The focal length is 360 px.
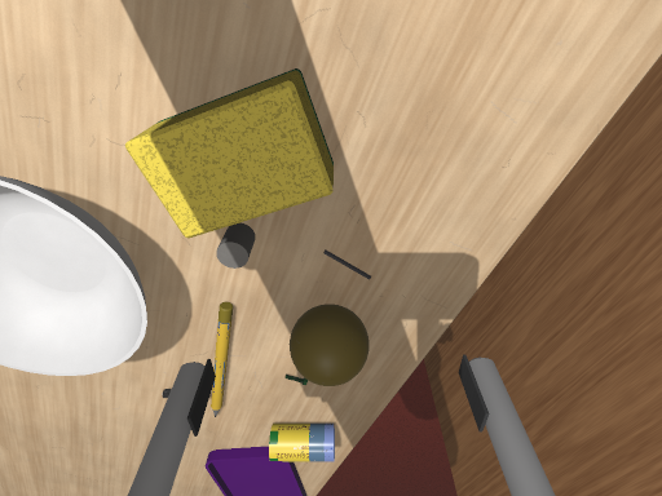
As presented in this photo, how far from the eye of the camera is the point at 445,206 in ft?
0.755

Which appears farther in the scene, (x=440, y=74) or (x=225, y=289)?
(x=225, y=289)

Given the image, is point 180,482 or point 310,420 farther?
point 180,482

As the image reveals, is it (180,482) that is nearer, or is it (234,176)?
(234,176)

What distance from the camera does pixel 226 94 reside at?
0.195 metres

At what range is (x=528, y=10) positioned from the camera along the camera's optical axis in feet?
0.567

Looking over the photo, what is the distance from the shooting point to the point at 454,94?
0.636 ft

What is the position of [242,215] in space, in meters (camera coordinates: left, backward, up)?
(0.046, -0.190, 0.017)

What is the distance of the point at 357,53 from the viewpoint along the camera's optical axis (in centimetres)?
18.4

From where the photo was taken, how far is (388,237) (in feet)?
0.799

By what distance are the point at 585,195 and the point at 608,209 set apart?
6.1 centimetres

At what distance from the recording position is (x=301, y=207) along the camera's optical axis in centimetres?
23.2

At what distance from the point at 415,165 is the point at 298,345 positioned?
0.137 m

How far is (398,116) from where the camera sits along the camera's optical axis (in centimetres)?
20.1

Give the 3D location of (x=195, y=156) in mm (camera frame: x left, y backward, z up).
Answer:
(64, -173, 43)

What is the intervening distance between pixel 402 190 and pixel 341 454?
0.315m

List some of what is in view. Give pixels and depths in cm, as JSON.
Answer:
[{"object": "sponge", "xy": [237, 156], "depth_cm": 17.3}, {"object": "ball", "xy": [329, 345], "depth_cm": 23.3}, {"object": "cylinder", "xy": [235, 246], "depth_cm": 22.1}, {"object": "battery", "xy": [301, 442], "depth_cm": 34.0}, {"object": "pen", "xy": [221, 354], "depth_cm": 29.6}, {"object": "bowl", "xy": [64, 287], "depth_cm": 26.6}]

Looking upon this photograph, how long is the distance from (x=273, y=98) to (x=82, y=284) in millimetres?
210
